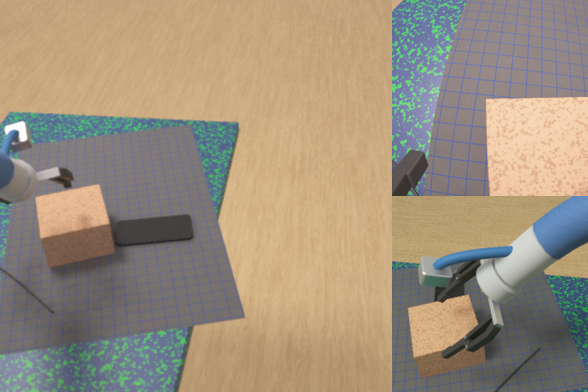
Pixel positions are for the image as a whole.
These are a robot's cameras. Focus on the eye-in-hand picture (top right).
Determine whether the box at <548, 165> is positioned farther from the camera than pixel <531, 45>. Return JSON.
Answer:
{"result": false}
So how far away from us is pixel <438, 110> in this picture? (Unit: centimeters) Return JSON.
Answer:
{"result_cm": 23.5}
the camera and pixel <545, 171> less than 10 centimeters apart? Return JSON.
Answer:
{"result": false}
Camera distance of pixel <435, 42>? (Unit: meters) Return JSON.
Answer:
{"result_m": 0.272}
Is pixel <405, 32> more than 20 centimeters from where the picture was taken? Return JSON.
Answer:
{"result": true}
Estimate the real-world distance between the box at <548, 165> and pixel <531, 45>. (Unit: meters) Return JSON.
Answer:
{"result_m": 0.180}
